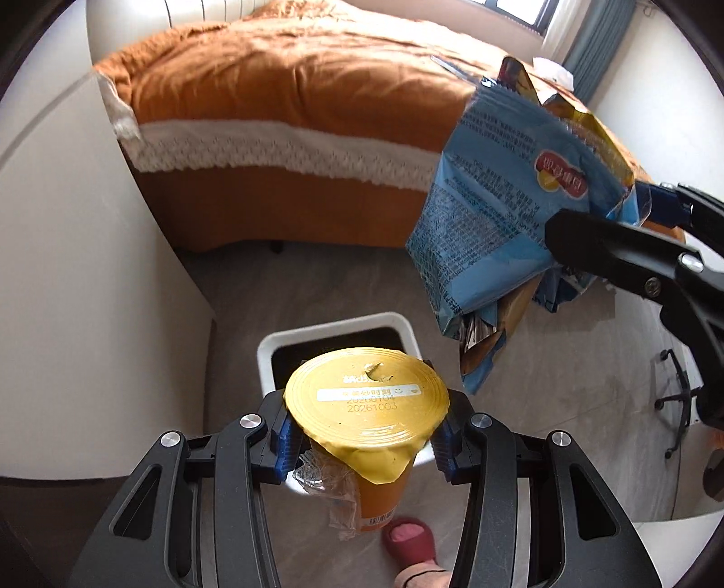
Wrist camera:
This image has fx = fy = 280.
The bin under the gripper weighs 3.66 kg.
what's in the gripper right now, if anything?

The lower gripper is holding an orange container with a yellow foil lid.

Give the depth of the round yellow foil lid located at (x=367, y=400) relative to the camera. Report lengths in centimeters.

8.7

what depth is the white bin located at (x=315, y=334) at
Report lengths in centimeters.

36.0

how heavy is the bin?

3.66 kg

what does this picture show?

A wrist-camera view of black grippers holding packaging, including a yellow-lidded container and a blue snack bag, over a bin in a bedroom.

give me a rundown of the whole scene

It's a bedroom with a bed in orange covers with a white lace trim, and a grey floor. In front, black gripper jaws hold a foil-lidded container above a white-rimmed bin, and a crumpled blue snack bag hangs by another black arm on the right. A foot in a red slipper shows at the bottom.

